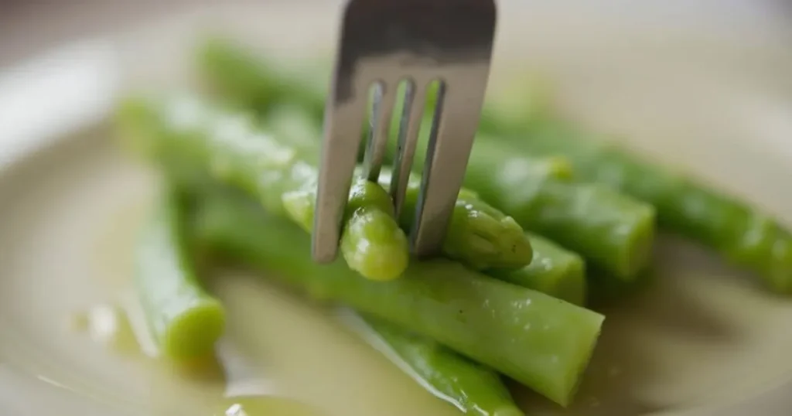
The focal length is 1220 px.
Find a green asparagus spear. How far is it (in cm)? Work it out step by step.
Position in the image: (296, 187)
Edge pixels: (125, 114), (521, 266)
Apparent size = √((521 - 125)² + (266 - 114)²) = 424 px
True size ≈ 9.5 cm
Distance = focal length · true size / apparent size = 1220 · 9.5 / 424 = 27.3 cm
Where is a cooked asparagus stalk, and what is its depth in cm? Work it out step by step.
Position in the image: (425, 299)
Edge pixels: (197, 220), (587, 356)
Apparent size = √((587 - 197)² + (356 - 220)²) = 413 px
True size ≈ 8.3 cm
Distance = focal length · true size / apparent size = 1220 · 8.3 / 413 = 24.5 cm
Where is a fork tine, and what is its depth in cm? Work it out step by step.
Position in the image: (445, 165)
Edge pixels: (423, 256), (462, 86)
Apparent size = √((462 - 423)² + (256 - 86)²) = 174 px
True size ≈ 3.3 cm
Distance = focal length · true size / apparent size = 1220 · 3.3 / 174 = 23.1 cm
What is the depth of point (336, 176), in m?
0.227
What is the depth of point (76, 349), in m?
0.265
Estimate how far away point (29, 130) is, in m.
0.335
